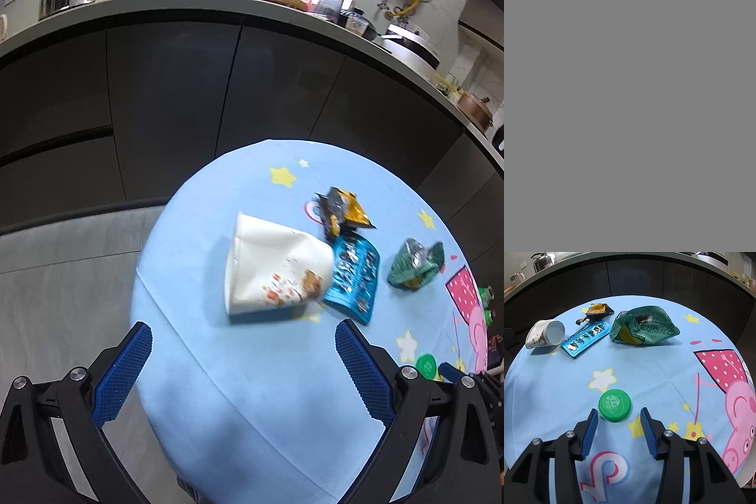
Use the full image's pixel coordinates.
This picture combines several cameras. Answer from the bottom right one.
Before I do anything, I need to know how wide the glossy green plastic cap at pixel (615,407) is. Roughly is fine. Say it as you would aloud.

Thirty-seven millimetres

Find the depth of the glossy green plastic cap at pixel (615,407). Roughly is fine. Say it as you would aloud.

One hundred twenty-eight millimetres

